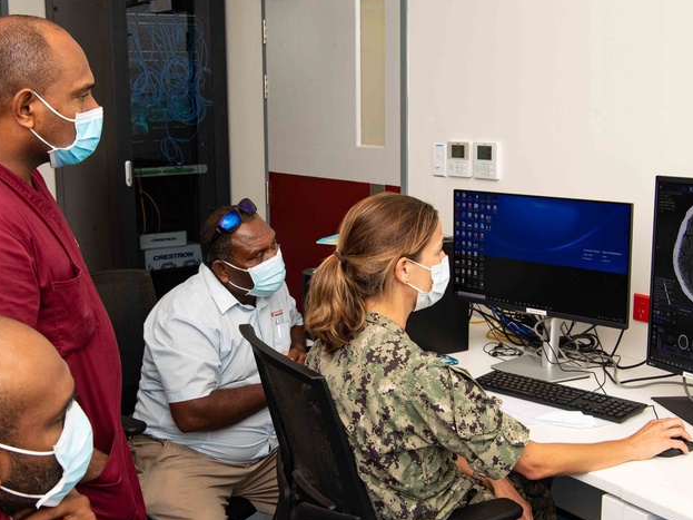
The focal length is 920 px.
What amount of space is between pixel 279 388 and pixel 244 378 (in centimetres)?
62

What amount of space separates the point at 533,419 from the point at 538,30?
118 cm

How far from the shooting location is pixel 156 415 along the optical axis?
2.49 m

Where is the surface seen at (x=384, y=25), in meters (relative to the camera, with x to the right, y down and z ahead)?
(0.13, -0.83, 3.26)

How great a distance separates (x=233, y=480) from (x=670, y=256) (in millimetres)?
1231

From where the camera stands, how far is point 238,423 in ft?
8.02

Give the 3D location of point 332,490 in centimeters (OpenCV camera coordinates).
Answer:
(-3, 46, 184)

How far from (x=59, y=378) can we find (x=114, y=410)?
569mm

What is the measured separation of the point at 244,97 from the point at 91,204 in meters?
0.93

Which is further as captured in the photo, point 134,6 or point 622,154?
point 134,6

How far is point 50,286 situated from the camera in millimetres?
1570

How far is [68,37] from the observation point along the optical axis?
1.70m

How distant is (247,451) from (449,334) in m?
0.67

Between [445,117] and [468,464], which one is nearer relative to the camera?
[468,464]

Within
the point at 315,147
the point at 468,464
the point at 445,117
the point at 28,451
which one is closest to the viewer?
the point at 28,451

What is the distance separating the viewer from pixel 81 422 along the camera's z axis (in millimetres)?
1260

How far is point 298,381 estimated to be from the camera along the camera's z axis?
68.7 inches

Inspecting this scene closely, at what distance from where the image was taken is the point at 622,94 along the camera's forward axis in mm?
2472

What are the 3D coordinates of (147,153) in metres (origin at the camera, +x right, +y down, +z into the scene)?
(-0.89, -0.48, 4.10)

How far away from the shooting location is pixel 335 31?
347 cm

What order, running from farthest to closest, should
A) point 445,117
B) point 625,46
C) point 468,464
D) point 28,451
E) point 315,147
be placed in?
point 315,147
point 445,117
point 625,46
point 468,464
point 28,451

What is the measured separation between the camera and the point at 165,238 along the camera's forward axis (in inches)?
168

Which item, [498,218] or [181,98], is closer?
[498,218]
